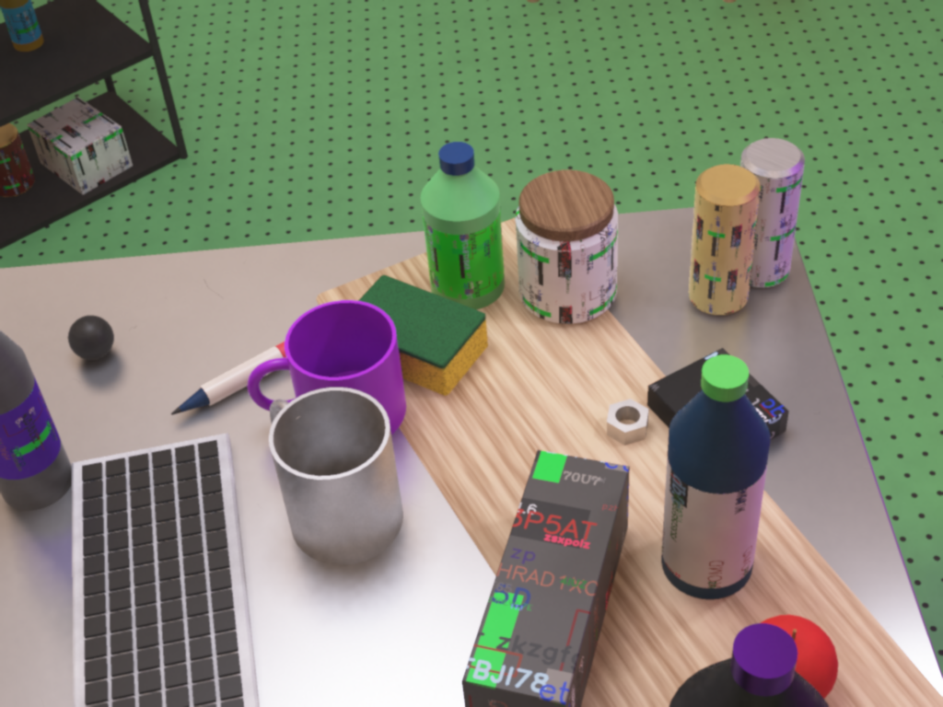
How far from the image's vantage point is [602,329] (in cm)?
125.3

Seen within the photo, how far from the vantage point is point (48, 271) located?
1.354 m

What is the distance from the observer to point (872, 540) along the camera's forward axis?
1.078 meters

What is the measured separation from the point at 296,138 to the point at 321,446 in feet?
4.838

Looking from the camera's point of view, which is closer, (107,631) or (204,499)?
(107,631)

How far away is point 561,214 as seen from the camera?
1.191 meters

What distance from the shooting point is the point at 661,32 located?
8.751 ft

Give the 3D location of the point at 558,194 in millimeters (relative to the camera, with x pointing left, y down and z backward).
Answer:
(-75, -136, -1209)

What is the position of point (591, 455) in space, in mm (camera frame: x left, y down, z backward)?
(-98, 83, -1153)

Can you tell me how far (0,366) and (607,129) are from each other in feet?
5.219

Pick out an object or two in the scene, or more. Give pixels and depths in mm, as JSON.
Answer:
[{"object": "bottle", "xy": [715, 485], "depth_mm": 953}, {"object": "marker", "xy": [228, 381], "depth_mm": 1213}]

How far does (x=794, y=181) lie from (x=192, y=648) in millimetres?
617

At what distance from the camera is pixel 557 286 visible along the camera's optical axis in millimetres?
1221

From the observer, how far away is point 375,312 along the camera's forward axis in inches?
45.94

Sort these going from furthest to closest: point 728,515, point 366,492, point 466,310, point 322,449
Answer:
point 466,310
point 322,449
point 366,492
point 728,515

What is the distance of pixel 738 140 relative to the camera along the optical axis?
242.8cm

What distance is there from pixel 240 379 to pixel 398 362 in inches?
6.07
